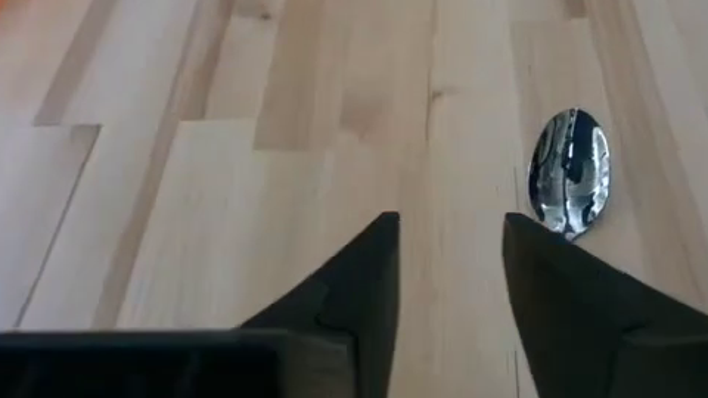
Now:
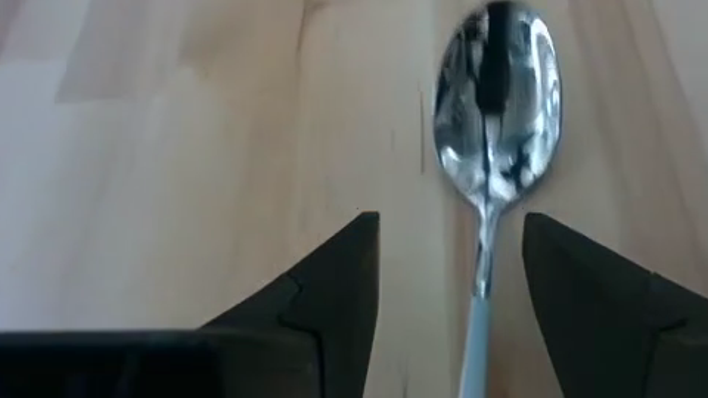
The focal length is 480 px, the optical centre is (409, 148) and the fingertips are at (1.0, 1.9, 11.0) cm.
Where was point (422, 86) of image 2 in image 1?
[514, 157]
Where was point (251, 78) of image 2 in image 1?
[395, 143]
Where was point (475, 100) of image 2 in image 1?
[560, 174]
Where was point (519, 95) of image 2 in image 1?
[587, 172]
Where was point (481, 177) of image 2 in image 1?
[562, 218]
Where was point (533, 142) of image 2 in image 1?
[593, 199]
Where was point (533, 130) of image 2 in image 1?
[593, 192]
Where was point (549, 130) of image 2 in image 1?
[602, 192]
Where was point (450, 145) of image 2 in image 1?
[542, 199]
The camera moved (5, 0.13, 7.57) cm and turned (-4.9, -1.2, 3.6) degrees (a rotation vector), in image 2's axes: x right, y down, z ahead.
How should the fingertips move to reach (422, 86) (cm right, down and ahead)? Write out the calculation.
Match in image 1: (514, 157)
Lens distortion: small
Corrected for the turn = (514, 157) rotated by (4.9, 1.2, -3.6) degrees = (524, 109)
Parallax in x = 524 − 422 = 102 px
Pixels from centre = 524 − 409 = 115 px
Depth = (focal length × move right − pixels from centre × move ahead) ÷ parallax = (480 × 5 − 115 × 7.57) ÷ 102 = (2400 − 870.55) ÷ 102 = 1529.45 ÷ 102 = 15.0 cm
Right of the camera = (x − centre x) × depth ÷ focal length = (422 − 409) × 15.0 ÷ 480 = 0.4 cm
Down from the camera = (y − centre y) × depth ÷ focal length = (86 − 148) × 15.0 ÷ 480 = -1.9 cm
From the fingertips = (right, down, depth) − fingertips = (0.4, -1.9, 15.0) − (1.0, 1.9, 11.0) = (-0.6, -3.8, 4.0) cm
Would closing now pinch that exact spot? no
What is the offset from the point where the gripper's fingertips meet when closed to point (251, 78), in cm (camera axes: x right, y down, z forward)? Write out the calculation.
Match in image 1: (395, 143)
Lens distortion: small
Corrected for the turn = (395, 143) rotated by (4.9, 1.2, -3.6) degrees = (403, 102)
Parallax in x = 403 − 251 = 152 px
Pixels from centre = 403 − 409 = -6 px
Depth = (focal length × move right − pixels from centre × move ahead) ÷ parallax = (480 × 5 − (-6) × 7.57) ÷ 152 = (2400 − (-45.42)) ÷ 152 = 2445.42 ÷ 152 = 16.1 cm
Right of the camera = (x − centre x) × depth ÷ focal length = (251 − 409) × 16.1 ÷ 480 = -5.3 cm
Down from the camera = (y − centre y) × depth ÷ focal length = (78 − 148) × 16.1 ÷ 480 = -2.3 cm
From the fingertips = (right, down, depth) − fingertips = (-5.3, -2.3, 16.1) − (1.0, 1.9, 11.0) = (-6.3, -4.2, 5.1) cm
Would closing now pinch that exact spot? no
